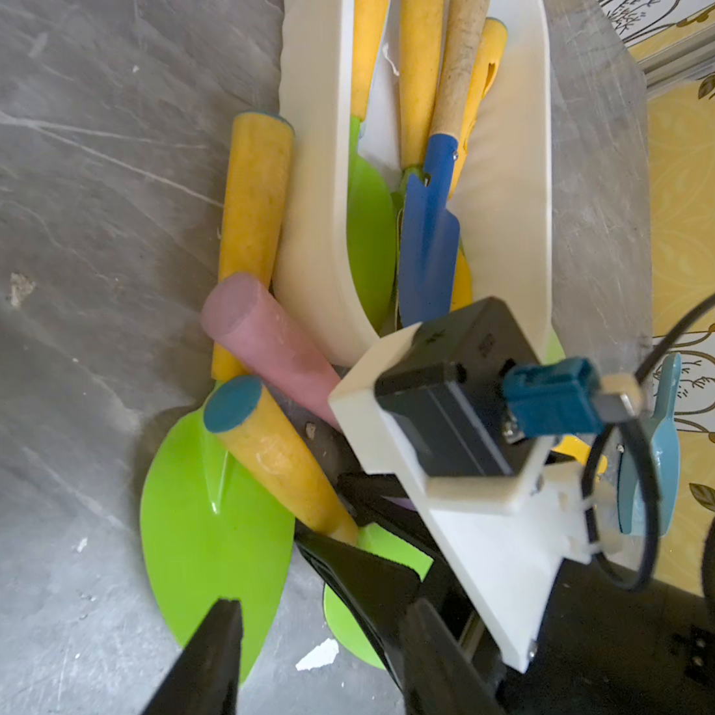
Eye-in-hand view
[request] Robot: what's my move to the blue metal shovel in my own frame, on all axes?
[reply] right by 0.069 m, up by 0.049 m, forward by 0.199 m
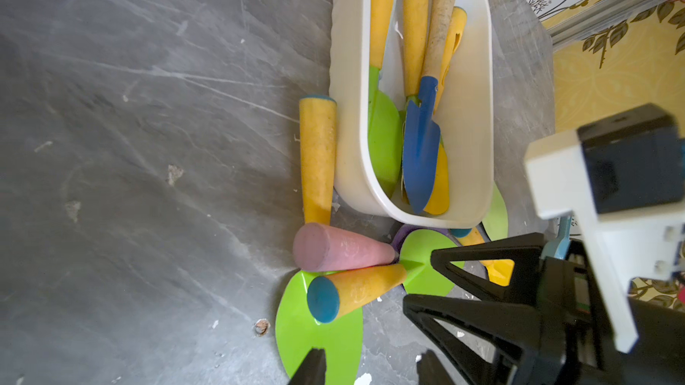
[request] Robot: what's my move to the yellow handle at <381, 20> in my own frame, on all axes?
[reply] right by 0.013 m, up by 0.131 m, forward by 0.191 m
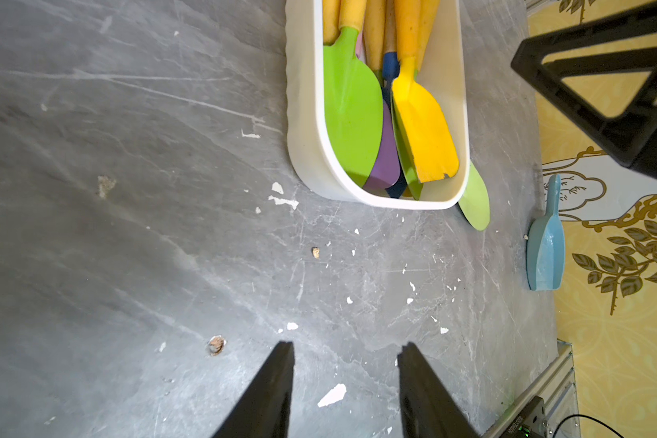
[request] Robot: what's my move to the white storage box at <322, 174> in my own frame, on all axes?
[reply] left by 0.011 m, up by 0.030 m, forward by 0.093 m
